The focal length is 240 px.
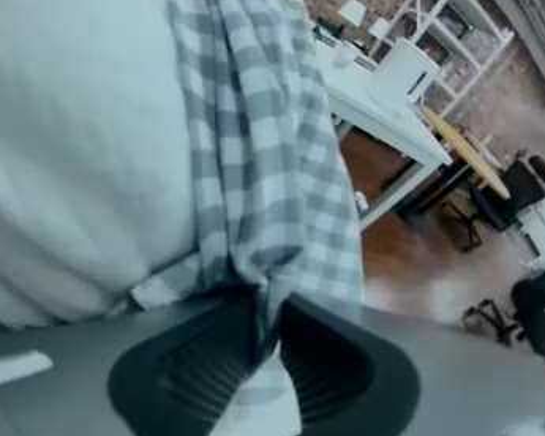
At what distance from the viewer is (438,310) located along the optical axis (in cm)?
148.1

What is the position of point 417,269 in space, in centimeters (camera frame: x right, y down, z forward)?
(106.2, 40.5, 161.9)

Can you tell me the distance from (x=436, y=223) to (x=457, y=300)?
32.05 inches

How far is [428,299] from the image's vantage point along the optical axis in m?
1.50

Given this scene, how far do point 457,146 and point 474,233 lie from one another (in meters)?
1.66

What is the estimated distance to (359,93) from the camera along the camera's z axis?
674mm

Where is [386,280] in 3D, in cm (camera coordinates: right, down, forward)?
(70.7, 40.5, 142.4)

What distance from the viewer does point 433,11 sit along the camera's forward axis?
54.80 inches

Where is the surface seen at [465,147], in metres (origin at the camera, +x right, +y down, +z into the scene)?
(1.381, -0.450, 1.380)

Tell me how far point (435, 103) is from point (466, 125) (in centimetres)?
79.0

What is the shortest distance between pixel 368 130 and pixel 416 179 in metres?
0.33

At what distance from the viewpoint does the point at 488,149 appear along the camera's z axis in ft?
10.35

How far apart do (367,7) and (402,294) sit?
2.81 m

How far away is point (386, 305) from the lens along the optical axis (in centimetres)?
132.0

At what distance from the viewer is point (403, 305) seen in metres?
1.38

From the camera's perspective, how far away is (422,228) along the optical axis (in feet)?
6.45

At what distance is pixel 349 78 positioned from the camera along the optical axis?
75.2cm
